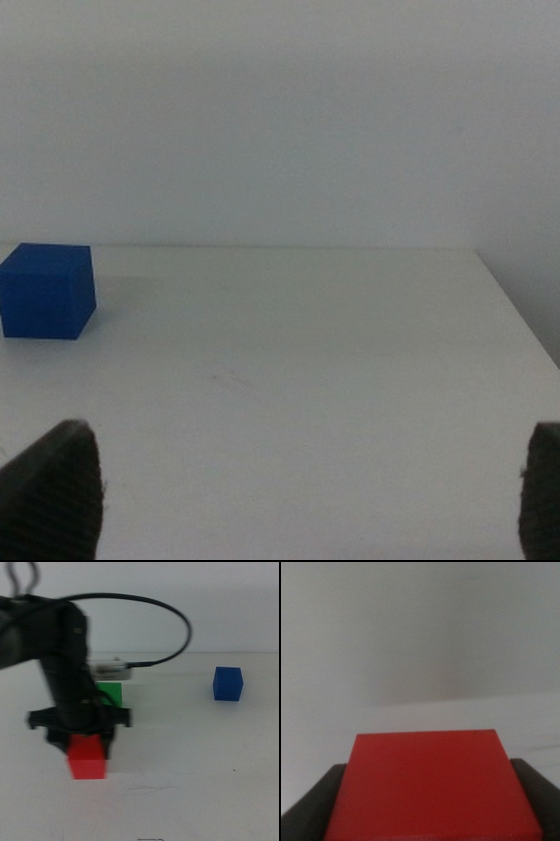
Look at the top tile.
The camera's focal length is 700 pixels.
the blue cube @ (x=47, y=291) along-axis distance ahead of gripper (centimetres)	34.7
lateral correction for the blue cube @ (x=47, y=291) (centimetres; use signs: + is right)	-16.4
